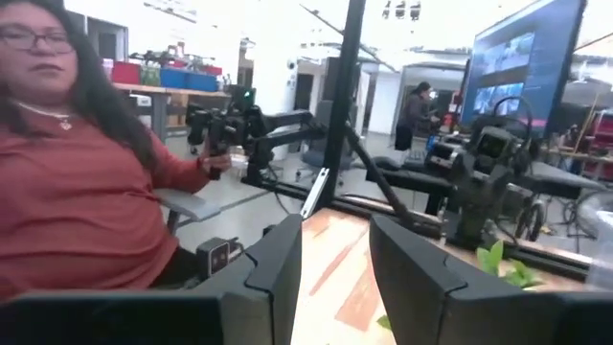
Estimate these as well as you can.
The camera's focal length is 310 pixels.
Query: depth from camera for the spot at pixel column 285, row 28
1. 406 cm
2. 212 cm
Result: 1.
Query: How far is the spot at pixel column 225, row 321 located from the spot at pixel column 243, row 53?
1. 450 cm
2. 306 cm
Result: 1.
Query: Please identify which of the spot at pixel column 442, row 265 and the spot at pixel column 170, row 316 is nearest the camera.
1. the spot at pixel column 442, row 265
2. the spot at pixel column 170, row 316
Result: 2.
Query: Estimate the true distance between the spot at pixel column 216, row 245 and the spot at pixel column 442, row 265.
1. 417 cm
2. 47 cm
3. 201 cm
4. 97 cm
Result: 2.
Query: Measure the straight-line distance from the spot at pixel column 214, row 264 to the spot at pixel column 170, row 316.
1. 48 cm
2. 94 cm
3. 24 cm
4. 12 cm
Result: 1.
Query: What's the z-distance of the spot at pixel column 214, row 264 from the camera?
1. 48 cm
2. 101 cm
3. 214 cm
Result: 1.
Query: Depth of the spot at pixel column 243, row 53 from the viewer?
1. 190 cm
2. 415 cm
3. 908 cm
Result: 2.
